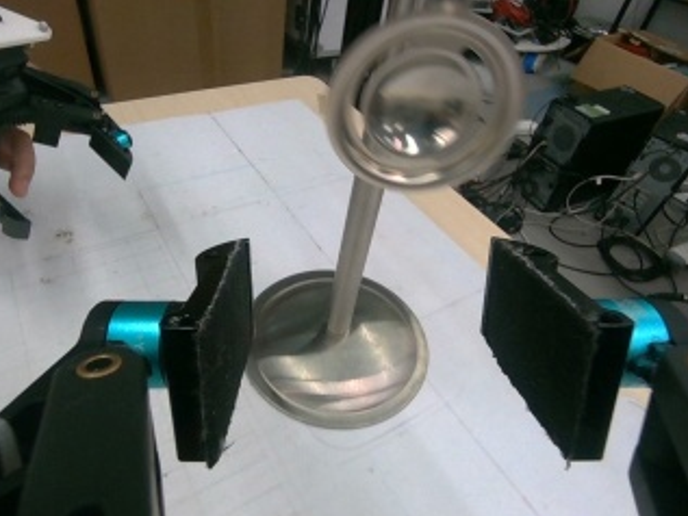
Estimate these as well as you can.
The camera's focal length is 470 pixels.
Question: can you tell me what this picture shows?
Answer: a robot gripper's open jaws are in front of a shiny metal stand with a round base and a round top, on a white-covered table with another gripper at the left and electronics and cables in the background.

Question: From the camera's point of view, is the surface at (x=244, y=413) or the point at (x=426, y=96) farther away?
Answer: The surface at (x=244, y=413).

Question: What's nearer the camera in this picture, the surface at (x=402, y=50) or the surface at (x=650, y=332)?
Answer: The surface at (x=650, y=332).

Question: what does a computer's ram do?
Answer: it temporarily holds the data and programs the computer is using so they can be reached quickly.

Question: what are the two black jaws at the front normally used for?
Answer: gripping and holding objects

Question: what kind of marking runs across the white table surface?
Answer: thin, faint straight lines

